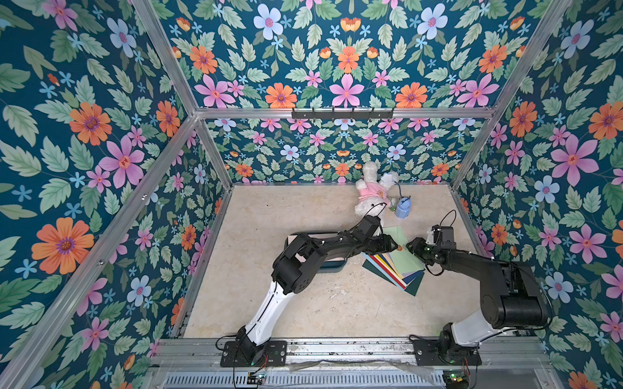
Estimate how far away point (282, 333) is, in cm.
79.9
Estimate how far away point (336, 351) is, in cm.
76.5
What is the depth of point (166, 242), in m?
0.833
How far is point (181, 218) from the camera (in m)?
0.910
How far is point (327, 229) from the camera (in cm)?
106.6
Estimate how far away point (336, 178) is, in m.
1.244
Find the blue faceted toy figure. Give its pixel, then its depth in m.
(404, 204), 1.032 m
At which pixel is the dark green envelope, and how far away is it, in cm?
(412, 289), 88.7 cm
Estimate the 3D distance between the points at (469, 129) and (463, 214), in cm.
39.6
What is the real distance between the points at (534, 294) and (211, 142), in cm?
118.6
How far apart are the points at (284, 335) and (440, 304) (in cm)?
55.7
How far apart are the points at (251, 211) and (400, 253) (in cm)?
69.2
